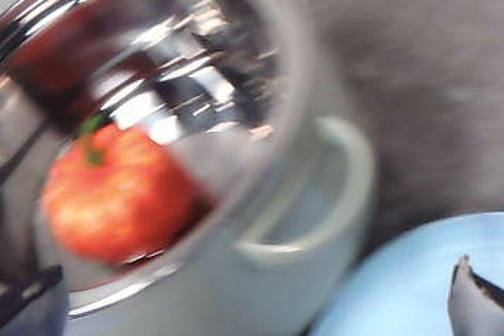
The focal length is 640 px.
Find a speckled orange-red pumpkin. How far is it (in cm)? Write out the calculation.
Pixel: (117, 192)
Opposite edges: (65, 249), (165, 149)
Apparent size = √((165 - 65)² + (249 - 149)²) = 141 px
Real size ≈ 7.6 cm
Depth = focal length × real size / apparent size = 640 × 7.6 / 141 = 34.5 cm
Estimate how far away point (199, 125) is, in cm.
45.0
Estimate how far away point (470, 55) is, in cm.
42.4
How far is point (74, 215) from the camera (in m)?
0.34
